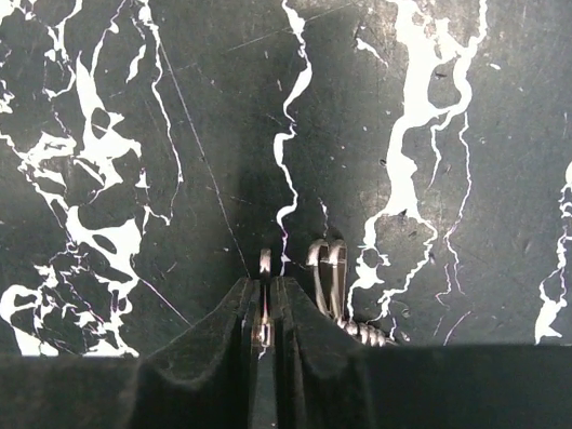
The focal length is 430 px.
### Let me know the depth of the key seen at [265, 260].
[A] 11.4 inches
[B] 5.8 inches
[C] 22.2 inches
B

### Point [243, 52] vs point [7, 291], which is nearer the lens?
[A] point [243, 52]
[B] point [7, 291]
A

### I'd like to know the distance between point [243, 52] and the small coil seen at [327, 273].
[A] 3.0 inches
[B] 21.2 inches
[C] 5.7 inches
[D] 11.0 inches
A

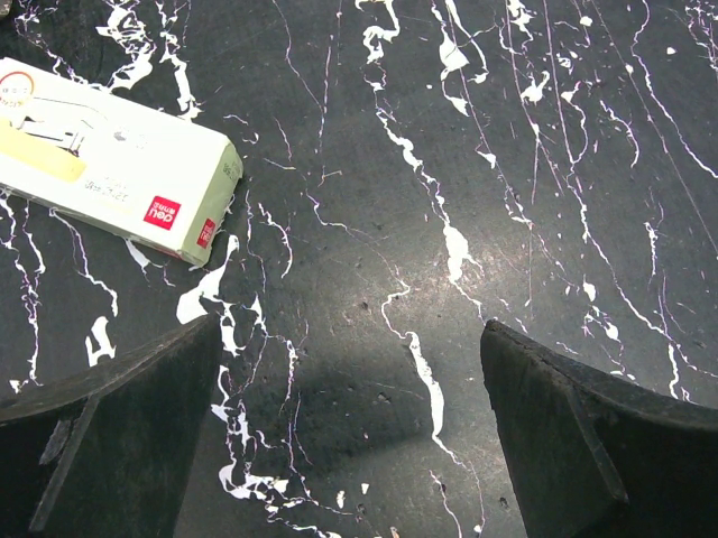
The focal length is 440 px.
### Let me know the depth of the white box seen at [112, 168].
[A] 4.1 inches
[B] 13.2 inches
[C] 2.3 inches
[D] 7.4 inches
D

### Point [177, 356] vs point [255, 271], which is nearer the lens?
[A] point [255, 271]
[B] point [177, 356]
B

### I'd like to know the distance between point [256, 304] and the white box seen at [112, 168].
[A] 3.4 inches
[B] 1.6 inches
A

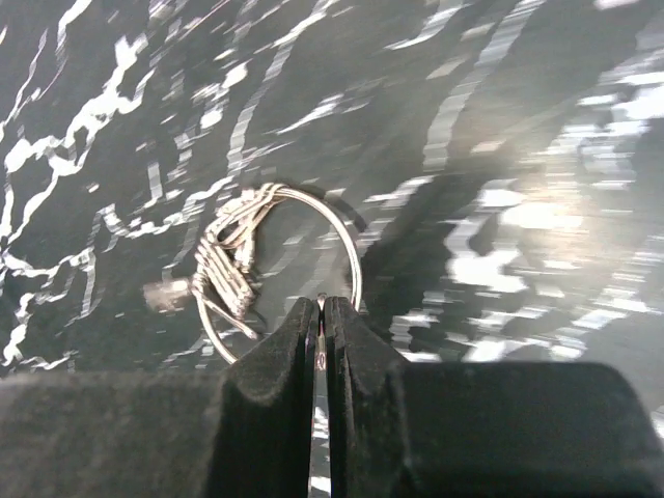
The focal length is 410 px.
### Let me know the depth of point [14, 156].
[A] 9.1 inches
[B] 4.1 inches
A

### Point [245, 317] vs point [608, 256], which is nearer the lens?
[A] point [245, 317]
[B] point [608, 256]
B

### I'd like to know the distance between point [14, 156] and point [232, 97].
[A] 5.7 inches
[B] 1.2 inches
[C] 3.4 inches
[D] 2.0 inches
A

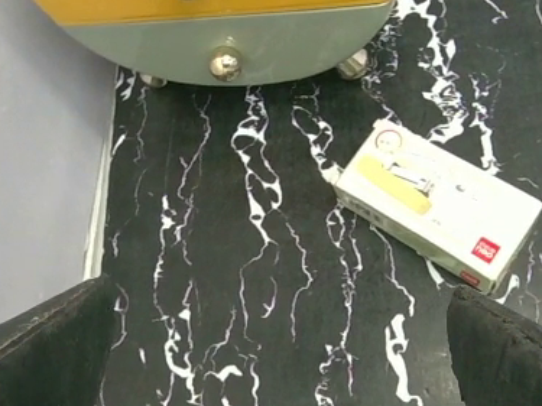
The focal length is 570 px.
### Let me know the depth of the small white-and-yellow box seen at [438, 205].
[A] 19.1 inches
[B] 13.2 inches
B

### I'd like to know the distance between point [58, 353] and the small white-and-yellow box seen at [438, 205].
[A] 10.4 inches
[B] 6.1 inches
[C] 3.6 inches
A

